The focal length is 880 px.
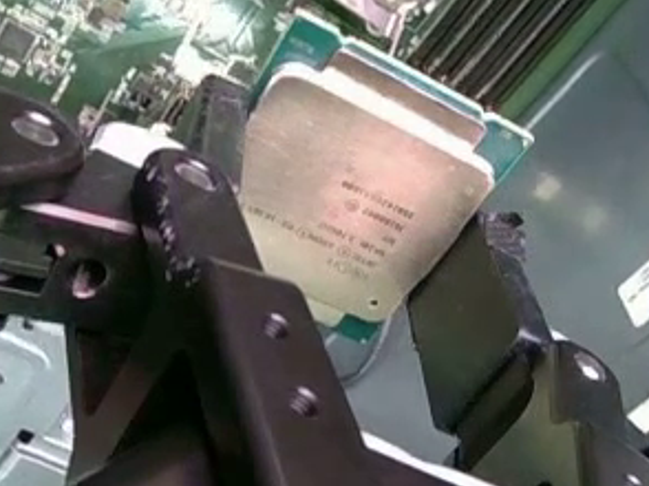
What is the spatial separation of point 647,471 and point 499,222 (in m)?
0.061

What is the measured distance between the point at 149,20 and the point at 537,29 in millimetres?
131

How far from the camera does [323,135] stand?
14.0 centimetres

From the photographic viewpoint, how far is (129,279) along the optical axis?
0.355ft

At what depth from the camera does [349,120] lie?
13.9 centimetres

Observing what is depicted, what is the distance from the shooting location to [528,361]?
0.420 ft

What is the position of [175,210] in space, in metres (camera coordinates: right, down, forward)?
(-0.017, -0.004, 0.102)

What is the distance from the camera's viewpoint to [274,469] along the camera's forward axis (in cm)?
7.0

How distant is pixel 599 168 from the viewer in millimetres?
266

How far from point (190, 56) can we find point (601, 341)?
0.164 meters

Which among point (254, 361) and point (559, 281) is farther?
point (559, 281)

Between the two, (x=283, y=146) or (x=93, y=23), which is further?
(x=93, y=23)

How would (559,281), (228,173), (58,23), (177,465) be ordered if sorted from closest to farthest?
(177,465) → (228,173) → (559,281) → (58,23)

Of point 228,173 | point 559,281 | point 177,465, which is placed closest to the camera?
point 177,465

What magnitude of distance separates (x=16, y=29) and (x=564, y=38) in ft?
0.612

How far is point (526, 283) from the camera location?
14.3 centimetres

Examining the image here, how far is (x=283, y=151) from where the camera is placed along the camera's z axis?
142 mm

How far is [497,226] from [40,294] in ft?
0.267

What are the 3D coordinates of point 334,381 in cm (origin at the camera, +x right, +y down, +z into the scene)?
(0.1, 1.3, 8.5)

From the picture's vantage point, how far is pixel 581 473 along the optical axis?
0.316 feet

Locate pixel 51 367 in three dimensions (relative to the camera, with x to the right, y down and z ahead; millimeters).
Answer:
(-86, 39, 273)

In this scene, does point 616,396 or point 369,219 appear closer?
point 616,396

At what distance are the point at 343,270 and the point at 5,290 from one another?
69 millimetres
